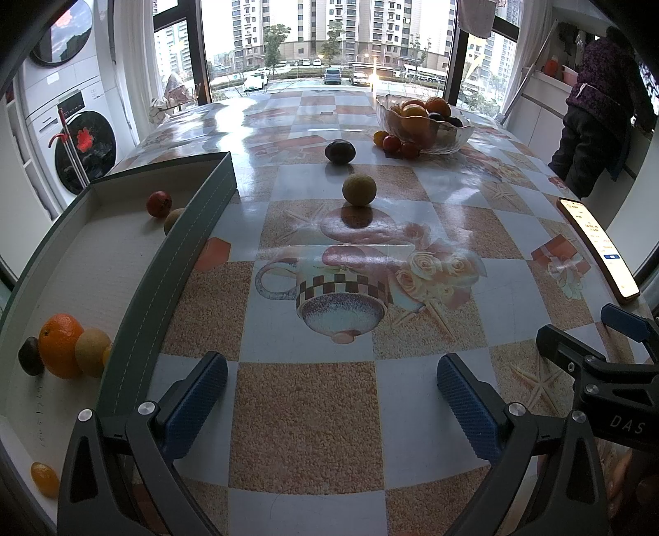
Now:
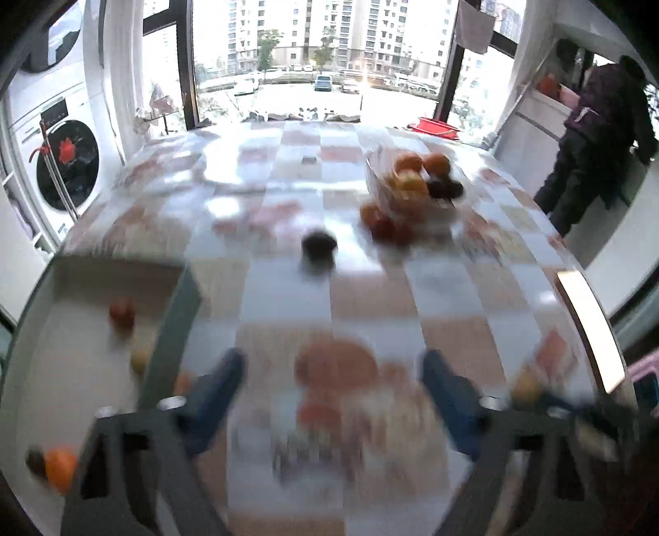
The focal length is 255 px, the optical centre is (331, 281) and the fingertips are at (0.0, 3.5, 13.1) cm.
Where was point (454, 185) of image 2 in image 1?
[454, 120]
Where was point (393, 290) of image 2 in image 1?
[406, 184]
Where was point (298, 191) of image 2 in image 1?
[318, 130]
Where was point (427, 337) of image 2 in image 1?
[439, 213]
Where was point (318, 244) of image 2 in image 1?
[341, 149]
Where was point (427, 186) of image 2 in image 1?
[429, 116]
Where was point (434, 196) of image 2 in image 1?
[435, 121]
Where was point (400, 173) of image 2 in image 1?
[405, 106]
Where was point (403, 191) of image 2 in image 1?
[408, 116]
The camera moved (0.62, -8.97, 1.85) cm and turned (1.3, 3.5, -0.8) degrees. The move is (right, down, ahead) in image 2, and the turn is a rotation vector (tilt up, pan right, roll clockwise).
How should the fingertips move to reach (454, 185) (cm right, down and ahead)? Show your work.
Match in image 1: (454, 120)
Lens distortion: too large to triangulate
Depth by eye ≈ 23.9 cm
Right of the camera ≈ 13.4 cm
Down from the camera ≈ -10.4 cm
From the fingertips = (right, down, depth) - fingertips = (13.4, -10.4, 23.9) - (0.0, 3.5, 13.1) = (13.4, -13.9, 10.8) cm
Would the fingertips close on that exact spot? no
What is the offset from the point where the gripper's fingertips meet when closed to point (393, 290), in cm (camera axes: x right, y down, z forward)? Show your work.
Match in image 1: (406, 184)
Lens distortion: too large to triangulate
Depth by eye ≈ 19.6 cm
Right of the camera = (x - centre x) · depth / focal length = (393 - 331) · 19.6 / 255 = 4.8 cm
Down from the camera = (y - centre y) · depth / focal length = (290 - 281) · 19.6 / 255 = 0.7 cm
From the fingertips = (right, down, depth) - fingertips = (4.8, 0.7, 19.6) - (0.0, 3.5, 13.1) = (4.8, -2.8, 6.5) cm
Would the fingertips close on that exact spot? no
